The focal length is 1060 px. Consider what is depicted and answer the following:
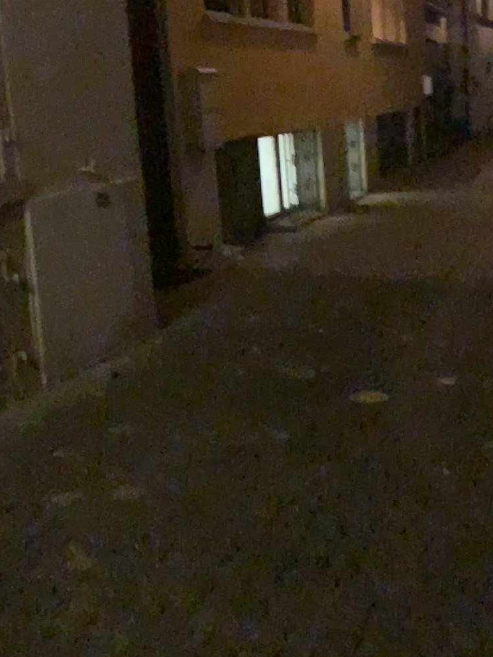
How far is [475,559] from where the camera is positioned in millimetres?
3423

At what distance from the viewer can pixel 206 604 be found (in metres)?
3.20

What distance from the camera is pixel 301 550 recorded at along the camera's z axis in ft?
11.6

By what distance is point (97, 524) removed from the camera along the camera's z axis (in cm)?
378

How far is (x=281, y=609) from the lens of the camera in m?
3.16

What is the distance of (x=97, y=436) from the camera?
4699 mm

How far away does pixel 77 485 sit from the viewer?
415cm

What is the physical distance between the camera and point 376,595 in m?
3.23
